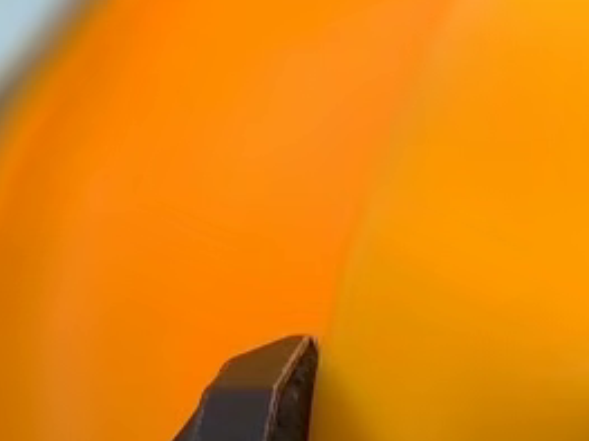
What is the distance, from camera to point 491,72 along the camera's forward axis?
0.09 m

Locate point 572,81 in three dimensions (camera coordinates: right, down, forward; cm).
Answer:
(2.8, -1.4, 8.8)

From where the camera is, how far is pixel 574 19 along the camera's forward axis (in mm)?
91

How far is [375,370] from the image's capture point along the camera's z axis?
0.271 ft

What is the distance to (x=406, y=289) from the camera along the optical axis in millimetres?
84

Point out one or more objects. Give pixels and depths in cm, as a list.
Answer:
- yellow-orange plate [124,256]: 14.5 cm
- banana [572,325]: 7.9 cm

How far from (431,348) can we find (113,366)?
7.0cm

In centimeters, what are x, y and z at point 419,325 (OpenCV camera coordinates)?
(1.2, 1.0, 8.2)

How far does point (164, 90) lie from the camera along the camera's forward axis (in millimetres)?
154

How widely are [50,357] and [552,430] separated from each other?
8.4cm

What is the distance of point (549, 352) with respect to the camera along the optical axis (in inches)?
3.07

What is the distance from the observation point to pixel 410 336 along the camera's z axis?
8.2 centimetres

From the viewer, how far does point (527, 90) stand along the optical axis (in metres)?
0.09
